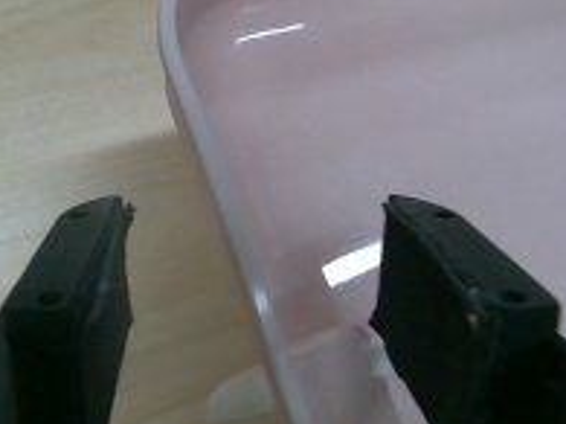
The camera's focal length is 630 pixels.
Find the real distance, not the image one, between point x=97, y=74 and point x=105, y=140.
Answer:
2.2 centimetres
Need depth of point x=111, y=50 from the camera.
Answer:
20.0 centimetres
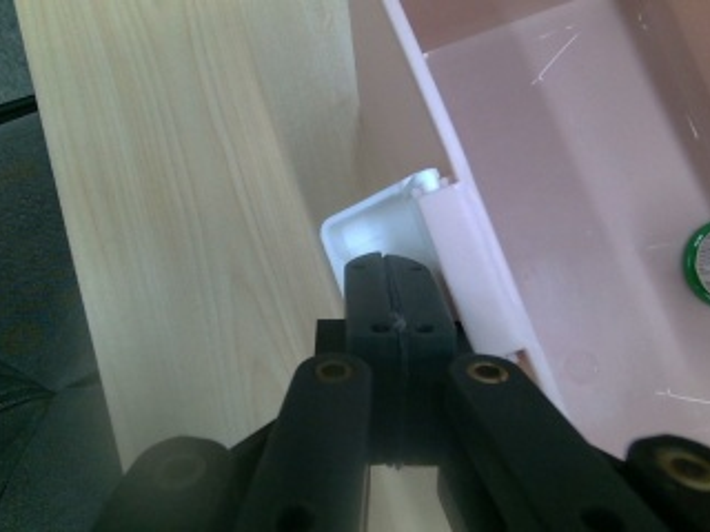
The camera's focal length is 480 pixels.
Find the real distance, not the image one, between point x=380, y=320 and point x=693, y=111.
Answer:
20.8 centimetres
Need depth of point x=207, y=72 from the camera.
Answer:
22.6 centimetres
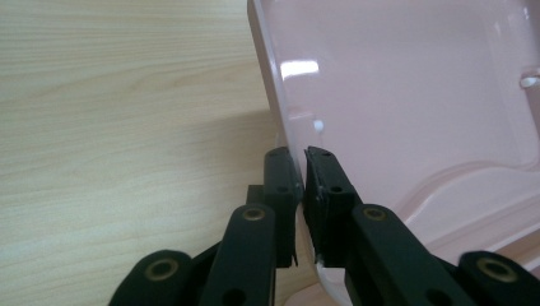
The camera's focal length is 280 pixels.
Find the real distance, not the image one, between point x=233, y=262 and point x=205, y=157.
Answer:
18.4 centimetres
Need depth of point x=394, y=40 from the camera.
Answer:
18.2 centimetres
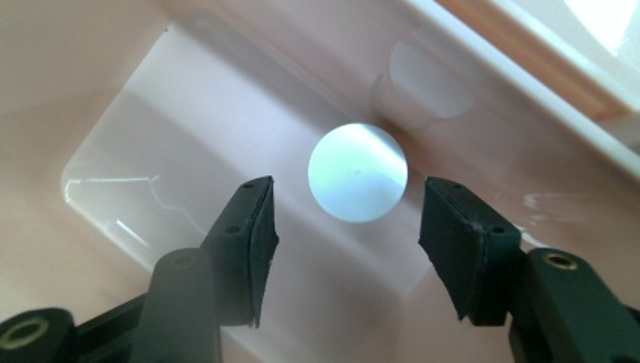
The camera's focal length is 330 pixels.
Find the real distance, not the image one, between point x=280, y=50 and point x=289, y=118.
Answer:
3.7 centimetres
Need depth of point x=280, y=164 from the camera.
Answer:
18.6 centimetres
